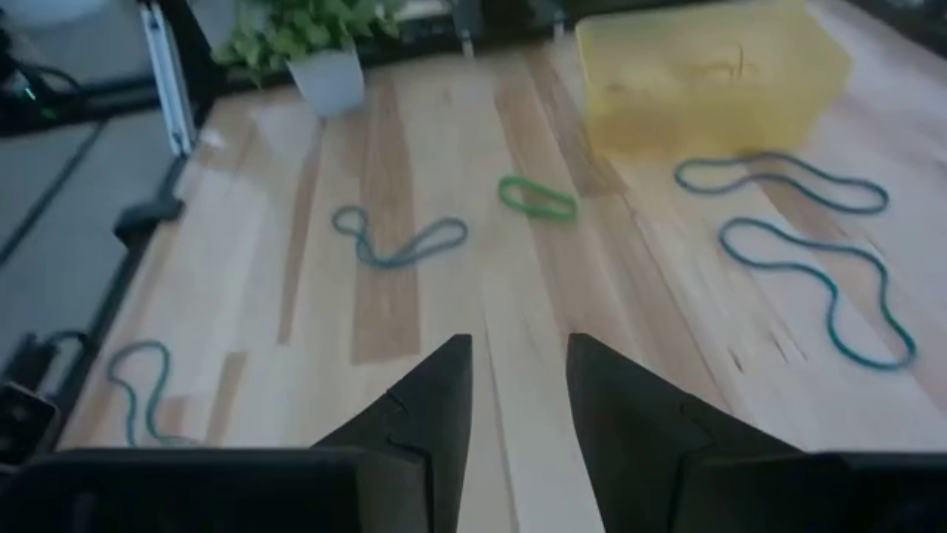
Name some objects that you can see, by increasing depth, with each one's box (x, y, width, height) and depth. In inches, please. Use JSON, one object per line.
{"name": "teal rubber band", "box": [107, 341, 93, 106], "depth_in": 13.2}
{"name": "green rubber band", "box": [497, 175, 82, 47], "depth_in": 14.7}
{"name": "teal rubber band", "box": [331, 206, 138, 63], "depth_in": 15.6}
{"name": "potted green plant", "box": [215, 0, 183, 115], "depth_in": 16.7}
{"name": "yellow plastic bin", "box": [576, 0, 275, 157], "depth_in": 17.8}

